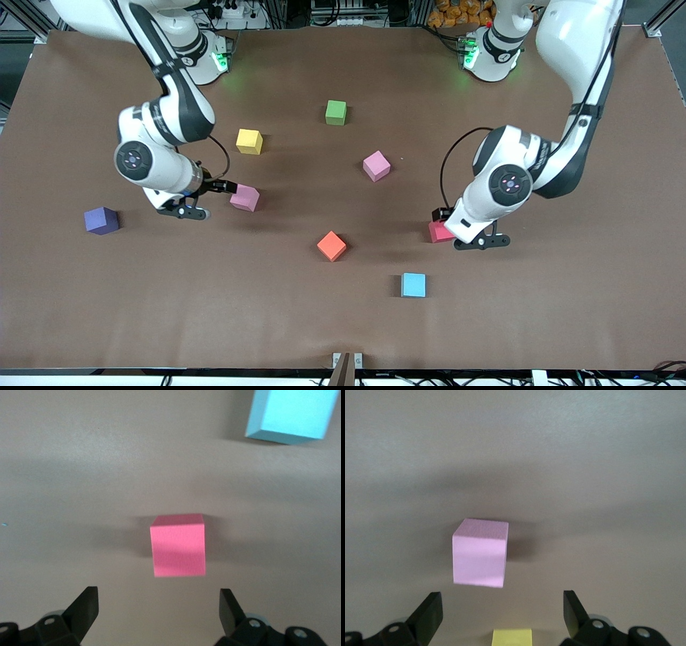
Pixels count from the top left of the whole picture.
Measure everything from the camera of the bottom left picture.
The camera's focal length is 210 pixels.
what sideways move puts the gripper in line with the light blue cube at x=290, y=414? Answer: The lateral offset of the light blue cube at x=290, y=414 from the gripper fingertips is 4.7 inches right.
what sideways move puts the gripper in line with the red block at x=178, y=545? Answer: The lateral offset of the red block at x=178, y=545 from the gripper fingertips is 0.7 inches right.
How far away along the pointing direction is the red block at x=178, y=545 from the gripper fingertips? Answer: Depth-wise, along the approach, the red block at x=178, y=545 lies in front of the fingers by 2.6 inches.
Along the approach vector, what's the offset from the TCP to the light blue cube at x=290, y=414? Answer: Along the gripper's pointing direction, the light blue cube at x=290, y=414 lies ahead of the fingertips by 1.5 inches.
